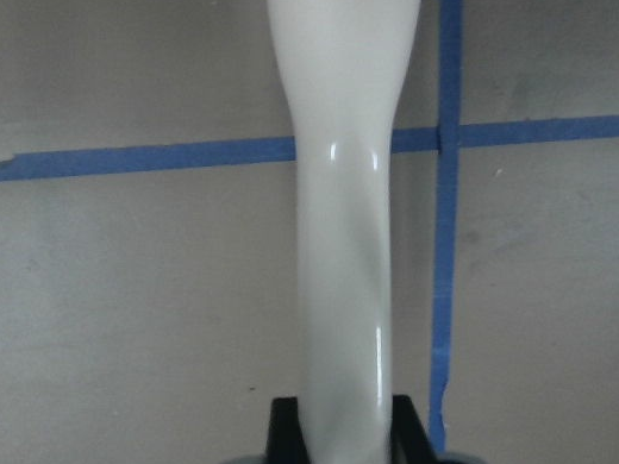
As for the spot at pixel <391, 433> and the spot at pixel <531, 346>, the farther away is the spot at pixel <531, 346>.
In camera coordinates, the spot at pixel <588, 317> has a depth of 10.7 inches.
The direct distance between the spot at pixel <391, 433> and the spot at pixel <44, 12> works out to 6.7 inches.
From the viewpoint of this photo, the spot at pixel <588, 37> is 9.0 inches away.
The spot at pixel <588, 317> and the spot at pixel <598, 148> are 3.3 inches apart.
